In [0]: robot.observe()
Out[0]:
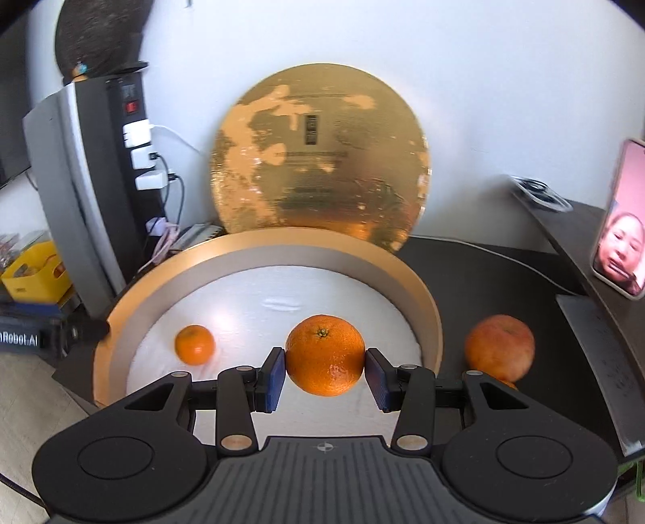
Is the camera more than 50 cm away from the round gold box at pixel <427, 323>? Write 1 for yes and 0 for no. 0
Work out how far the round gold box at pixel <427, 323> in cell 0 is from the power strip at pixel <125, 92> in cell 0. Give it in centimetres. My estimate is 62.6 cm.
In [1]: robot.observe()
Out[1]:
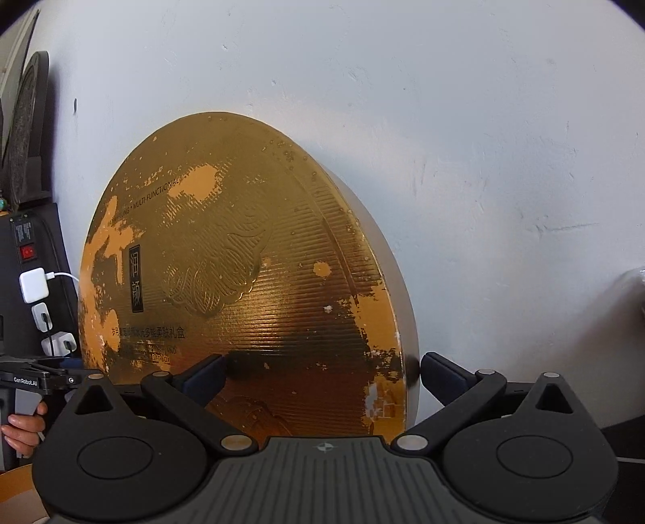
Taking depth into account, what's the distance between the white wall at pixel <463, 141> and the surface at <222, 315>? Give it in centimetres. About 17.5 cm, straight-line.
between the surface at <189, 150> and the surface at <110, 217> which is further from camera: That's the surface at <110, 217>.
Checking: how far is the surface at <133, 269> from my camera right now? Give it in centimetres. 16.8 cm, roughly.
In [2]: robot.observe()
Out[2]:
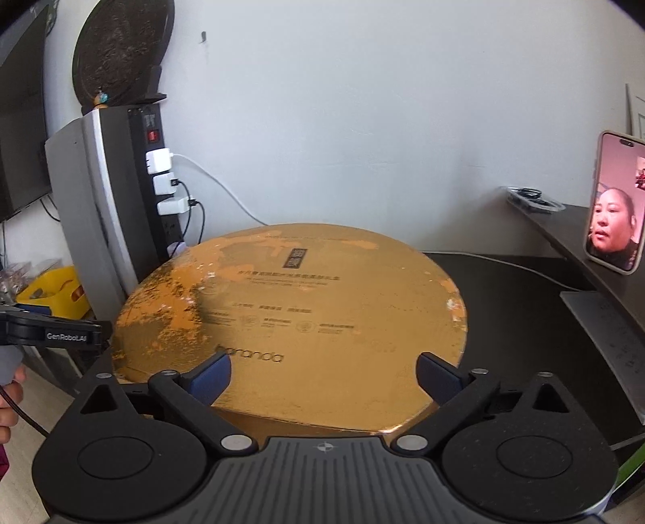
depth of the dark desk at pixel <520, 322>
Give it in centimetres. Depth: 37.5 cm.
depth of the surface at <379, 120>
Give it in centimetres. Around 49.4 cm.
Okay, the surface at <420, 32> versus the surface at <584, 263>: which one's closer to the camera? Closer: the surface at <584, 263>
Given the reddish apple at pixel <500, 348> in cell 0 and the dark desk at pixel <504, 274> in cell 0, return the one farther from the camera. The dark desk is deeper.
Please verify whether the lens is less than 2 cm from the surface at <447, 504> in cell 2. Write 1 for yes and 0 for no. 0
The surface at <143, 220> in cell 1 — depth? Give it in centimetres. It's about 16.1 cm away.
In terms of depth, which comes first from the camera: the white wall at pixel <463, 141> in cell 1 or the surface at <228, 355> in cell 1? The surface at <228, 355> in cell 1, it seems.
